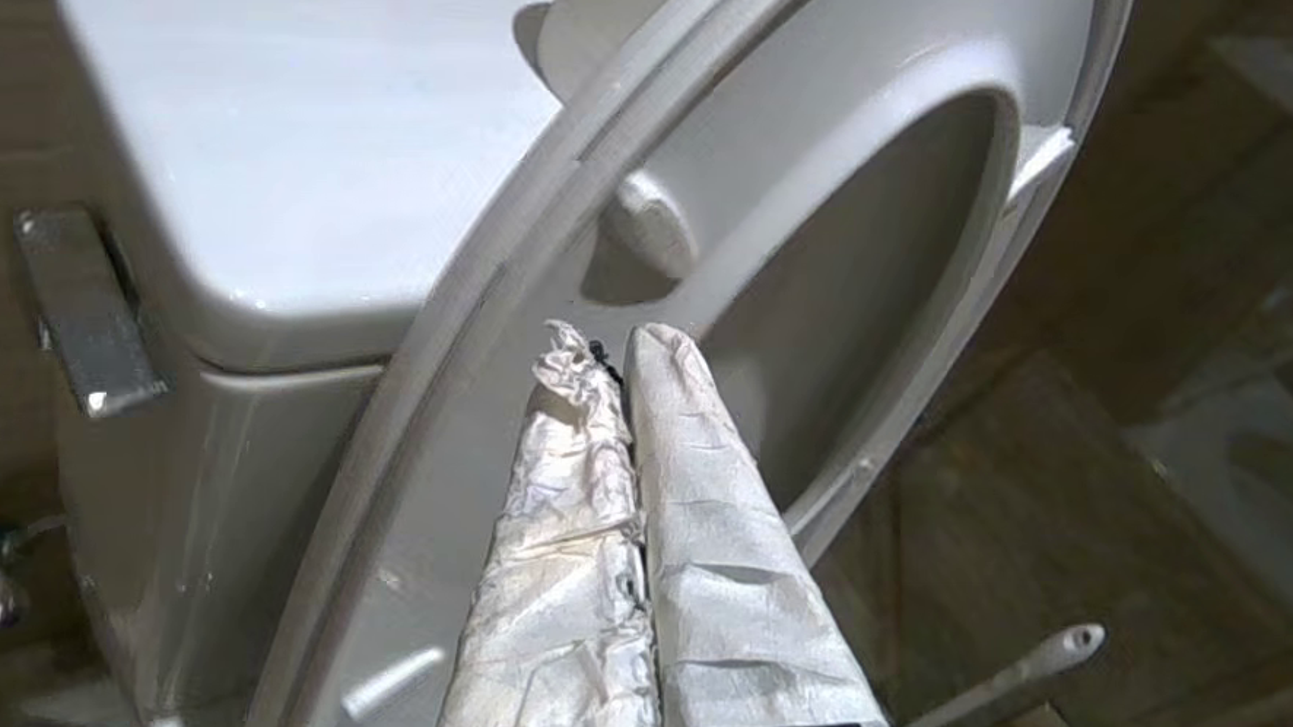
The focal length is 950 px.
- the flush lever - width: 3 cm
- the tank distance to camera: 30 cm
- point-to-point distance the flush lever–the tank: 8 cm
